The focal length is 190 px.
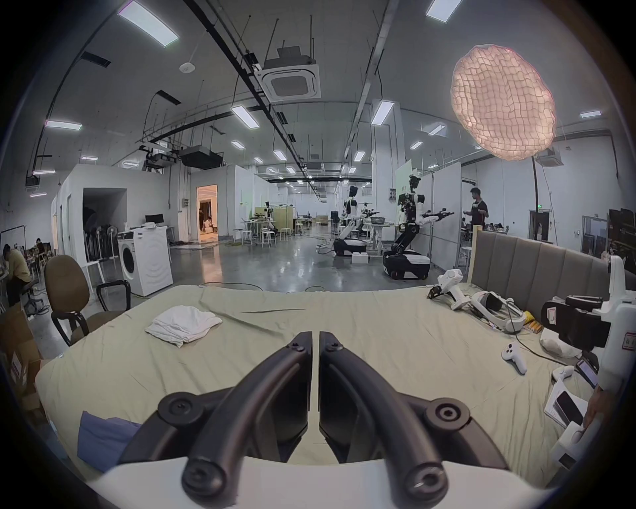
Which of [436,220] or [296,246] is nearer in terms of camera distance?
[436,220]

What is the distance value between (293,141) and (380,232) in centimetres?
540.7

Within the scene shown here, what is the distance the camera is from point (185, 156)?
4.869 meters

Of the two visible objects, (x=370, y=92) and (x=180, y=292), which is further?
(x=370, y=92)

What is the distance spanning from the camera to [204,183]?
20.036 ft

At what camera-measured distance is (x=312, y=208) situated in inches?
279.62

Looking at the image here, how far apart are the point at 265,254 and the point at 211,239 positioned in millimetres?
3473

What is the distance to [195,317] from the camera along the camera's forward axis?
600 mm

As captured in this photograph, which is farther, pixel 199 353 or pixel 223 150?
pixel 223 150

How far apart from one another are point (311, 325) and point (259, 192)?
7215 millimetres

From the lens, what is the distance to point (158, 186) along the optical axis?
498.5 centimetres

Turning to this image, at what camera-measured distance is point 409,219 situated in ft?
8.433

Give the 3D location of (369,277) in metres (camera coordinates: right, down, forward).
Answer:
(0.763, 0.333, 2.737)

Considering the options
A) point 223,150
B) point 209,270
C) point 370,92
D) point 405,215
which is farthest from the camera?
point 223,150

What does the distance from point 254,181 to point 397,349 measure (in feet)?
25.149

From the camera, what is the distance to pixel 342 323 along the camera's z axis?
2.231ft

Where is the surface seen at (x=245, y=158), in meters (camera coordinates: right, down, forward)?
(-2.966, -3.894, 6.604)

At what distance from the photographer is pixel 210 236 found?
6525mm

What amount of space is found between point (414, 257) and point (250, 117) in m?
4.644

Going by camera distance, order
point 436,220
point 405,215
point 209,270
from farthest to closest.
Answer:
point 209,270
point 405,215
point 436,220

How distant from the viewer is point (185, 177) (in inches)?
227.93

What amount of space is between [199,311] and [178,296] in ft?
1.167

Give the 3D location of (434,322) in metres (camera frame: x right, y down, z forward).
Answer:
(0.467, 0.273, 0.631)
